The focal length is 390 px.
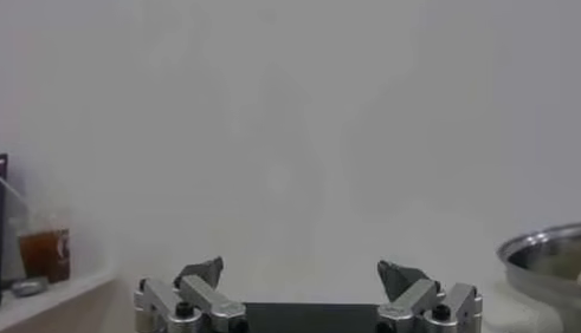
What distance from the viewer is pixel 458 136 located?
647 mm

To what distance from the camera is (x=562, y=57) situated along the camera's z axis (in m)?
0.629

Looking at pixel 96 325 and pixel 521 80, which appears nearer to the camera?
pixel 521 80

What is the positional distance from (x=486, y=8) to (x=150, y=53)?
23.34 inches

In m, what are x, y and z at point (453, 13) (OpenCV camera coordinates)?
(0.273, -0.256, 0.653)

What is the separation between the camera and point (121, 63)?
73.1 centimetres

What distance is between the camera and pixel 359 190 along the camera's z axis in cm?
66.8

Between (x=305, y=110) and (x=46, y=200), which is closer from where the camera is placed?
(x=305, y=110)

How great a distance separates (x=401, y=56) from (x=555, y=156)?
0.296 m

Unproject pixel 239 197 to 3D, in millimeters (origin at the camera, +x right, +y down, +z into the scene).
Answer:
(-91, 56, 696)

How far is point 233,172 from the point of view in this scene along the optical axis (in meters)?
0.697

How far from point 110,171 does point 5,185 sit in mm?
211

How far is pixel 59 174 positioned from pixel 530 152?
0.845m

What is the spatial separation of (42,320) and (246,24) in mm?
688

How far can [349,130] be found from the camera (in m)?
0.671

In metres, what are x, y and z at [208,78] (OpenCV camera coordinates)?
(-0.148, -0.160, 0.707)

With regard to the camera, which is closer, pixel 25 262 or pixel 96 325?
pixel 25 262

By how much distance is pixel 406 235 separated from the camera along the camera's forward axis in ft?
2.155

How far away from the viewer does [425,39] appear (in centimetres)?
65.8

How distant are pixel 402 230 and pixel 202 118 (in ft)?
1.322

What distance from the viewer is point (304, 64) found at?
0.684m
